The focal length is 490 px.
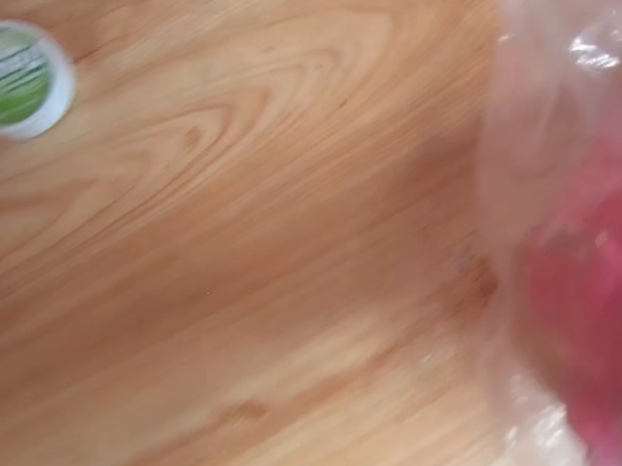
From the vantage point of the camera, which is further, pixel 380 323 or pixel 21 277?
pixel 21 277

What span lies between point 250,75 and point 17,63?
3.65 inches

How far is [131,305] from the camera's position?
0.782 feet

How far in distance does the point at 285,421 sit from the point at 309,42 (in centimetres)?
15.9

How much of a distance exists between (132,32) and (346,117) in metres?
0.103

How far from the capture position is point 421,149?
8.70 inches

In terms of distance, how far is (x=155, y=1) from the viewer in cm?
25.3

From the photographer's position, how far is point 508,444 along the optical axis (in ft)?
0.654

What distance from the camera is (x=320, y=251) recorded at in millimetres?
225

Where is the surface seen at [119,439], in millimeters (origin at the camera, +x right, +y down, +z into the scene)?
(-74, 79, 233)

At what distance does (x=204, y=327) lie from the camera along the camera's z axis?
23.1 centimetres

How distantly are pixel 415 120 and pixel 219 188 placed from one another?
92 millimetres

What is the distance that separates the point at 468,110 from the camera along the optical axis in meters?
0.219

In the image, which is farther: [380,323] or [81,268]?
[81,268]

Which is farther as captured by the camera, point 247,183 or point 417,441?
point 247,183

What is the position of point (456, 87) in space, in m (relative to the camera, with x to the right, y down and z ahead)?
(0.068, -0.064, 0.221)

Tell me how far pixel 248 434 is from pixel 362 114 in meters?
0.139

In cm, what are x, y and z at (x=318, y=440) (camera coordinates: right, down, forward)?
(0.5, 8.2, 21.6)

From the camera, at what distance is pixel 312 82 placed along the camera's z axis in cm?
23.4

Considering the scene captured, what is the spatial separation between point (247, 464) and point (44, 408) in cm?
8.6

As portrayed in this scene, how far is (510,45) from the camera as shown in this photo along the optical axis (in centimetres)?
21.8
